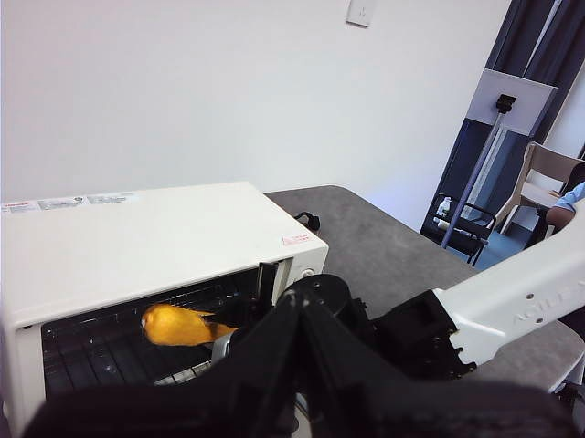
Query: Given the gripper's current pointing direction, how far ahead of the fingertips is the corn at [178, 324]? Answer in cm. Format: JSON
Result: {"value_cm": 24.8}
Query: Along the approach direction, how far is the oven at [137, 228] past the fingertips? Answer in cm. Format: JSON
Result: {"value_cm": 34.5}
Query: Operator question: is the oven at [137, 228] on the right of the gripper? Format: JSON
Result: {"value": false}
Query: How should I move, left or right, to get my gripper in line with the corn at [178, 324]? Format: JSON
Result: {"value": "left"}
